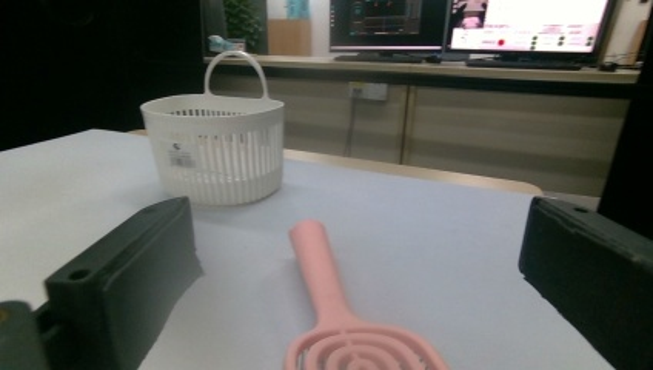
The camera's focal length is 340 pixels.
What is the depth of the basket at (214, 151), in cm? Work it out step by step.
Physical span ≈ 14.3 cm
Edges: (153, 149), (282, 114)
Span in the image = √((282 − 153)² + (149 − 114)²) = 134 px
Depth = focal length × physical span ÷ span in the image = 340 × 14.3 ÷ 134 = 36.3 cm
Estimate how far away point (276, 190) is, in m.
0.40
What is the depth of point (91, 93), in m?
1.49
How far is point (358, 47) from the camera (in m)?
1.79
